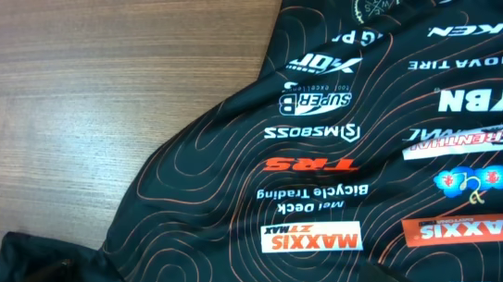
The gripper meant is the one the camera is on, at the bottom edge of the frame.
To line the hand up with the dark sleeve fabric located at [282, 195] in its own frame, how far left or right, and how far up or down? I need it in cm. right by 5.5 centimeters, then down by 6.7 centimeters
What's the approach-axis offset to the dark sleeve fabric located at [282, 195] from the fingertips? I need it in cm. around 16.5 centimeters
